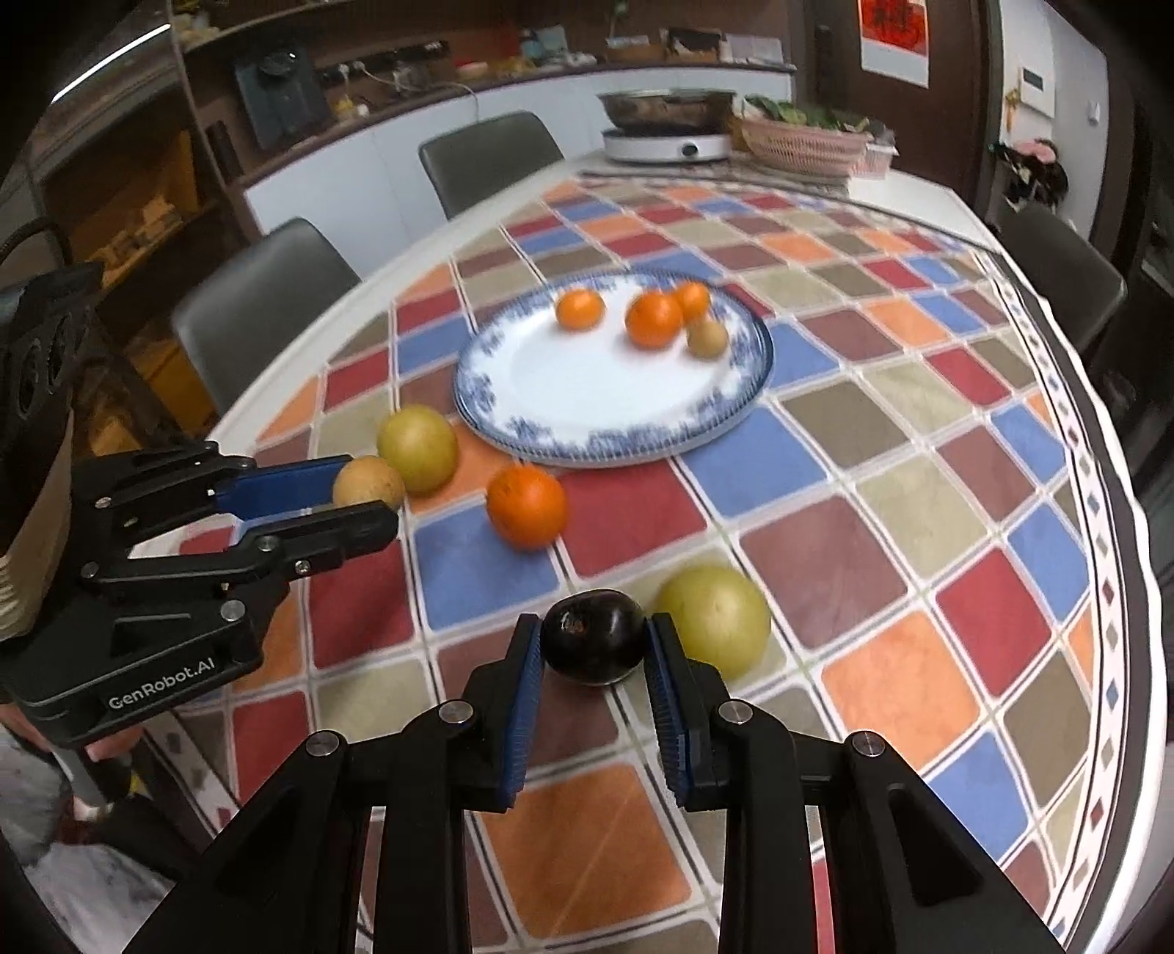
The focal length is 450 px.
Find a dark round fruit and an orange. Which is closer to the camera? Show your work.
Dark round fruit: pixel (593, 641), depth ≈ 10.2 cm
Orange: pixel (523, 498), depth ≈ 19.6 cm
Comparison: 10.2 < 19.6
Answer: dark round fruit
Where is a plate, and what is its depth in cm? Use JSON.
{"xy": [556, 395], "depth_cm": 28.0}
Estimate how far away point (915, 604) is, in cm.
17.3
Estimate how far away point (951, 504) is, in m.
0.198
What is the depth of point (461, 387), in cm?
28.7
